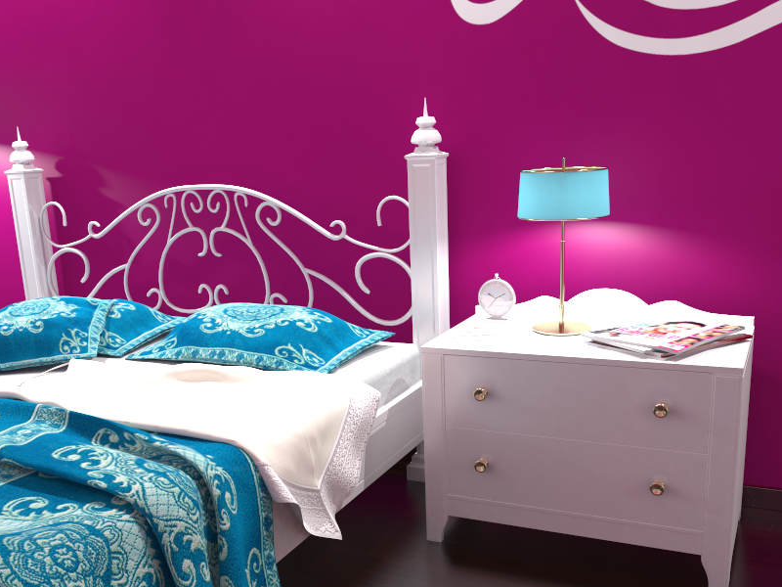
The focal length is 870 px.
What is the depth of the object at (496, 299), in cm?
236.1
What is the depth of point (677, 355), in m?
2.086
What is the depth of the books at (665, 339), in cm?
209.6
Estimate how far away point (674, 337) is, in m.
2.075
